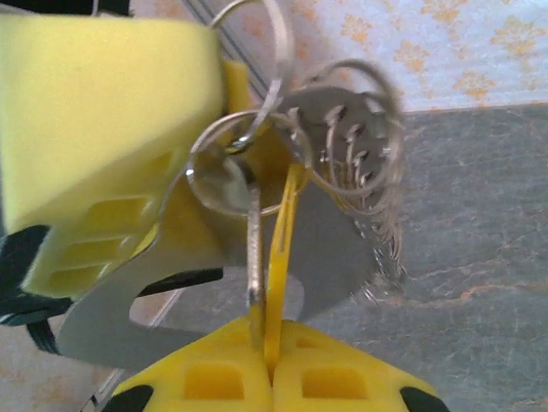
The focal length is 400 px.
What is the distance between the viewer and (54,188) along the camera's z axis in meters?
0.056

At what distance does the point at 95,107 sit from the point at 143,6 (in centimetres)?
75.1

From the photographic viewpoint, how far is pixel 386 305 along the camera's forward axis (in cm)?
44.8

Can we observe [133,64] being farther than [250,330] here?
No

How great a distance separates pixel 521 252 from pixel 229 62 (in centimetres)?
42.6

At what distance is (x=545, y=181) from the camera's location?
42.9 cm

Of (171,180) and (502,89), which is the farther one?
(502,89)

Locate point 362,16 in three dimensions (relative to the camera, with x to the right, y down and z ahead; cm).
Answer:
(12.8, -27.4, 56.8)

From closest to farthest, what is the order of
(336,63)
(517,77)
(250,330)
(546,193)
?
1. (250,330)
2. (546,193)
3. (517,77)
4. (336,63)

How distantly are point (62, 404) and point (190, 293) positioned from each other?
30.1 cm

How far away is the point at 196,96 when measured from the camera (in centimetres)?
5.6

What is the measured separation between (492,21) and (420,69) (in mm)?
128

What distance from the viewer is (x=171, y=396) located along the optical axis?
0.063 metres

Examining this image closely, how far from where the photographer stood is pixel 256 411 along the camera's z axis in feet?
0.194

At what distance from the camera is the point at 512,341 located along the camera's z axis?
1.152ft

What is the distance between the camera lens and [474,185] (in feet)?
1.582

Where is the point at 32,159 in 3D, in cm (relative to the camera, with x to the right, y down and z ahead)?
(-3.4, -0.7, 5.6)
